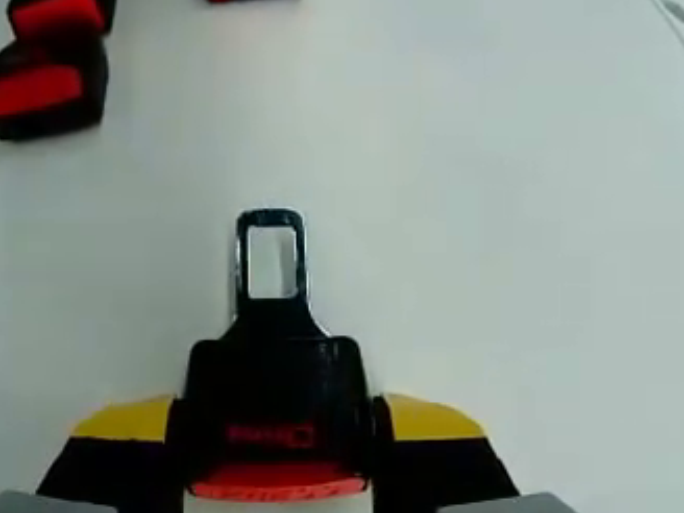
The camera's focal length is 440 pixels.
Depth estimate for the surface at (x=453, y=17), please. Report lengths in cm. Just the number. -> 21
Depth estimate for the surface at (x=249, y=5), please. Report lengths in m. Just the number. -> 0.19
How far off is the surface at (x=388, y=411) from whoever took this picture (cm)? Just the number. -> 11
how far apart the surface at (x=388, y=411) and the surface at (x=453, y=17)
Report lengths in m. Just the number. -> 0.20
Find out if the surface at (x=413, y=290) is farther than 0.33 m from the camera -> no
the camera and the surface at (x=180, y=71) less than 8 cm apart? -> no
